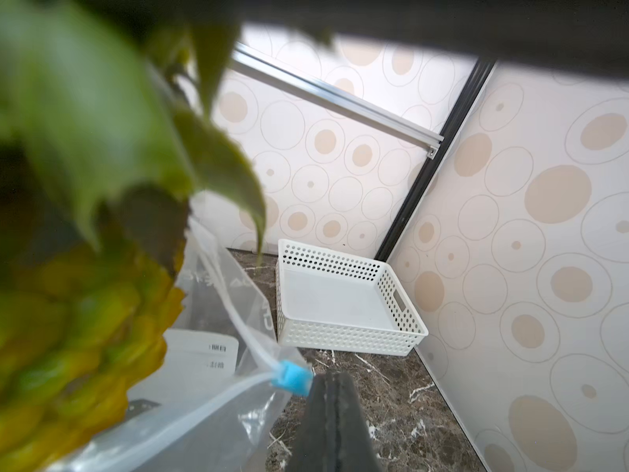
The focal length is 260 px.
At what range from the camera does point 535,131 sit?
20.56 inches

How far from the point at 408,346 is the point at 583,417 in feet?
0.963

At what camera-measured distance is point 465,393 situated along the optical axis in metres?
0.578

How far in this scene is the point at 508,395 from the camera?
0.497 meters

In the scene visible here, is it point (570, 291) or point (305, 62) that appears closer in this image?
point (570, 291)

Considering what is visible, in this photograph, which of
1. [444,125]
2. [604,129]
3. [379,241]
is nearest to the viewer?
[604,129]

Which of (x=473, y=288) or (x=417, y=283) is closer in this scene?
(x=473, y=288)

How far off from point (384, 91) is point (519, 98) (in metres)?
0.303

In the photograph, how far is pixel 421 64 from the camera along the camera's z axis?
624 mm

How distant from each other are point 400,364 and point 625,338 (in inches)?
14.72

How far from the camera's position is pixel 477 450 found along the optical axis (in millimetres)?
531

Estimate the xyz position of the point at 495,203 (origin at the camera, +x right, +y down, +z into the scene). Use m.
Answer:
(0.417, -0.070, 0.579)

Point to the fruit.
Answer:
[58,368]

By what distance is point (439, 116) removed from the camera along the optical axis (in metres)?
0.700

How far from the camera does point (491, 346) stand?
0.540 m

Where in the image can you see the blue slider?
[292, 378]

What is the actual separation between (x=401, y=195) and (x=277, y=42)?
1.653ft

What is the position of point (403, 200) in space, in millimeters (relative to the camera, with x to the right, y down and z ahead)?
(287, -105, 820)

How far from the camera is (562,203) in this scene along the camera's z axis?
0.461 m
